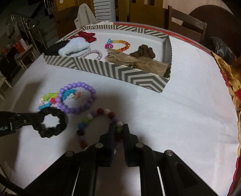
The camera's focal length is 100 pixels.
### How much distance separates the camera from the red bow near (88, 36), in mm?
Estimated at 270mm.

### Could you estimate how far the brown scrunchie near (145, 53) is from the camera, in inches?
The depth is 7.3in.

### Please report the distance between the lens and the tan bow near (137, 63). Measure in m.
Roughly 0.161m.

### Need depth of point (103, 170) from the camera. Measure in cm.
Around 9.7cm.

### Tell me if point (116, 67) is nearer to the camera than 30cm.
yes

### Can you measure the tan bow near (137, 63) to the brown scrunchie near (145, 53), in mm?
Roughly 47mm in a straight line.

